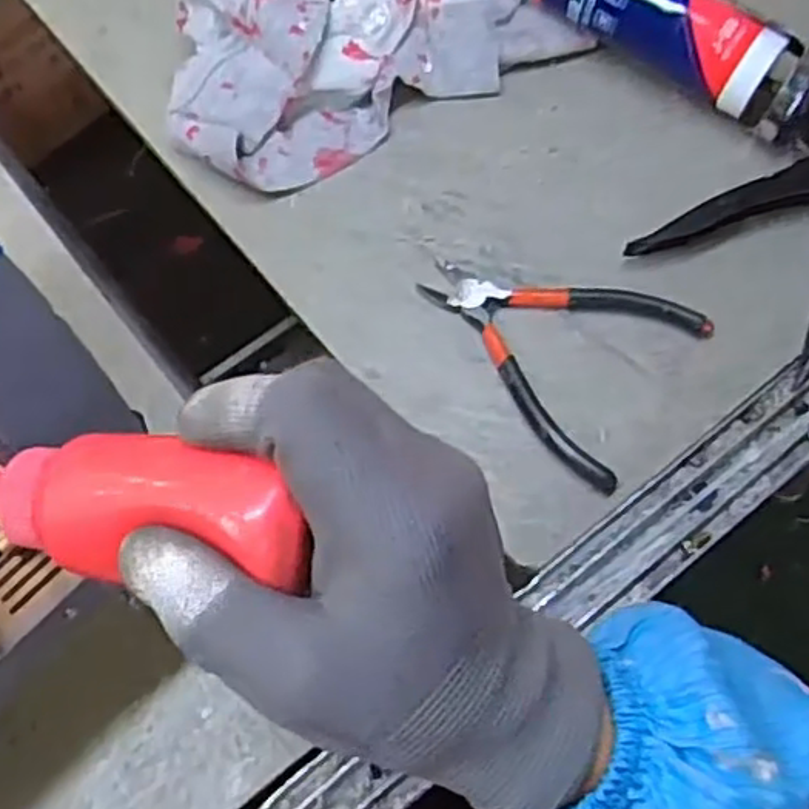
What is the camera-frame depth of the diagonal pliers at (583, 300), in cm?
49.0
